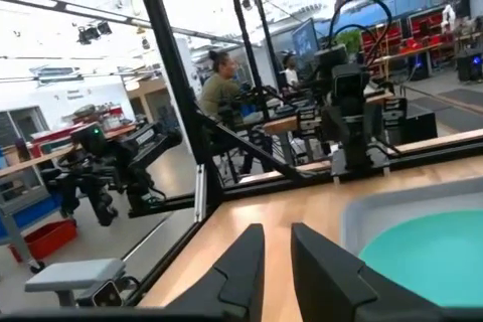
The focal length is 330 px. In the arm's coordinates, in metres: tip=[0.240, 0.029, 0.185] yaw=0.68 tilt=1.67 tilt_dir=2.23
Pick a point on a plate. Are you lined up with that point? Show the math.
Plate: pixel (474, 253)
Going straight down, the gripper lands: below the picture
Error right in the picture ≈ 0.201 m
Error up in the picture ≈ 0.242 m
Picture right, in the arm's axes = (cos(yaw), sin(yaw)) = (cos(0.68), sin(0.68)) = (0.778, 0.629)
Picture up, in the arm's axes = (-sin(yaw), cos(yaw)) = (-0.629, 0.778)
Move = error right * picture right + error up * picture up = 0.201 * (0.778, 0.629) + 0.242 * (-0.629, 0.778) = (0.004, 0.315) m
Target = tip + move = (0.240, 0.029) + (0.004, 0.315) = (0.244, 0.344) m
Distance to move = sqrt(0.004^2 + 0.315^2) = 0.315 m
Lined up (within 0.02 m)? 0.315 >= 0.02, so no
